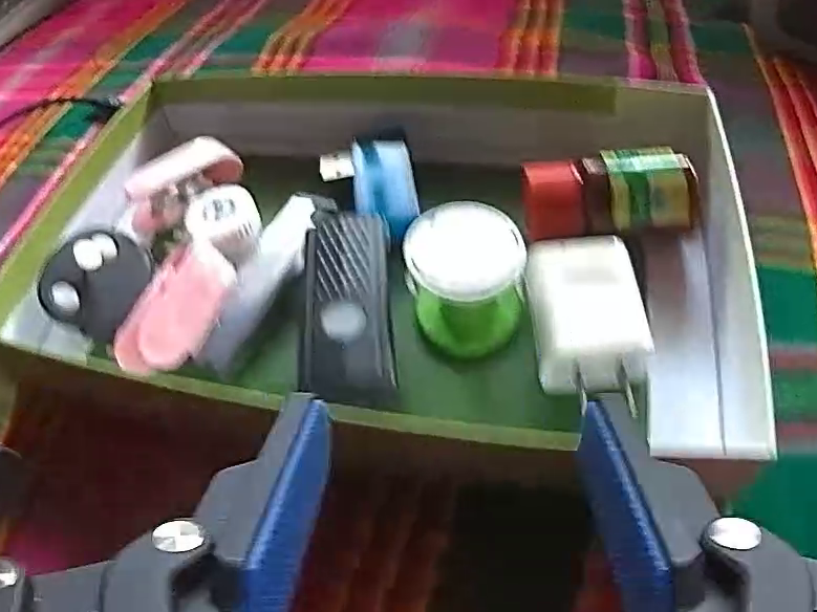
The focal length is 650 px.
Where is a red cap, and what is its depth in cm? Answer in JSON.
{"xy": [555, 214], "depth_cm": 20.0}
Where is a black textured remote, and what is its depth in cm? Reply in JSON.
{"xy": [345, 332], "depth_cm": 17.6}
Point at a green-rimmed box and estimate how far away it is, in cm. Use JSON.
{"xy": [706, 403], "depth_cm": 17.6}
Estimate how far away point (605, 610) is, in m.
0.140
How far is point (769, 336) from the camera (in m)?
0.192
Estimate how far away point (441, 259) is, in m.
0.180
